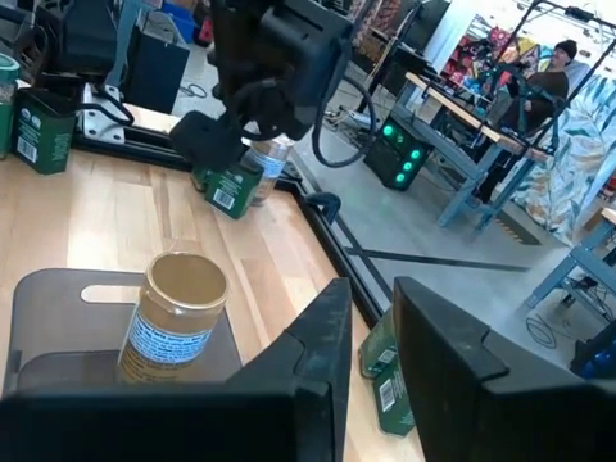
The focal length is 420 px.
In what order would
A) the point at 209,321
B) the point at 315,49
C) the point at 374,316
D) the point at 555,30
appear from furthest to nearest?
the point at 555,30 > the point at 374,316 > the point at 315,49 > the point at 209,321

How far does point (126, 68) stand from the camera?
6.924 ft

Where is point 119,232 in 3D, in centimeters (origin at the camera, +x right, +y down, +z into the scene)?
(-21.0, 0.2, 47.5)

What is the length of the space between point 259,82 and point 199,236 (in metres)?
0.226

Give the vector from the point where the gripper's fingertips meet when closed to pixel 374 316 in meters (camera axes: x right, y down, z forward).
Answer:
(0.072, 0.094, 0.435)

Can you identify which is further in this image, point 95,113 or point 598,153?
point 598,153

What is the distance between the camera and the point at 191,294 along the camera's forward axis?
11.70 inches

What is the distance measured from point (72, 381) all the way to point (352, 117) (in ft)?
14.808

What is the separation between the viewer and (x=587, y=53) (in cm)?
387.7

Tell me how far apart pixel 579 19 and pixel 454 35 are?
1.154 meters

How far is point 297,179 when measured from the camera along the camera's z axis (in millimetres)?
752

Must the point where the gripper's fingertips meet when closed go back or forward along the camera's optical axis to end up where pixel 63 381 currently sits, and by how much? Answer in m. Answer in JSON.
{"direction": "forward", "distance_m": 0.210}

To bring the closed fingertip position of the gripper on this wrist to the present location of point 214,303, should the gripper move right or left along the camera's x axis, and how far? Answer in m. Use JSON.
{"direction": "left", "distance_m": 0.078}

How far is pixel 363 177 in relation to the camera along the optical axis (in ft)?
11.635

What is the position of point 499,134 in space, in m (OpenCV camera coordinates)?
(1.494, -0.753, 3.158)

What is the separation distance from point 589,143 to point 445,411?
5.252m

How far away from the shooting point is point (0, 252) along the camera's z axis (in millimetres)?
387

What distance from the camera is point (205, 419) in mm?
35

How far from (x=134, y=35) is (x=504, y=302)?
2.753 meters

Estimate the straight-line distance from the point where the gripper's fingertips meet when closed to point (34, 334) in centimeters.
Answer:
29.1

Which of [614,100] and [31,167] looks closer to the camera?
[31,167]

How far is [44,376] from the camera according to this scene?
1.032 ft

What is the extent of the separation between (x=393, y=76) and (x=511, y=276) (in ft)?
7.769

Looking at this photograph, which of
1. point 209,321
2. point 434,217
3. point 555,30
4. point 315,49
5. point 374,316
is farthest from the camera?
point 555,30

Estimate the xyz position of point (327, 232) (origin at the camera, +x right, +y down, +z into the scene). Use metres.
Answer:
(0.032, 0.003, 0.657)

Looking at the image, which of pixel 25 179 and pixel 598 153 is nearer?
pixel 25 179

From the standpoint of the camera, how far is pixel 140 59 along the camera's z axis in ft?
6.976
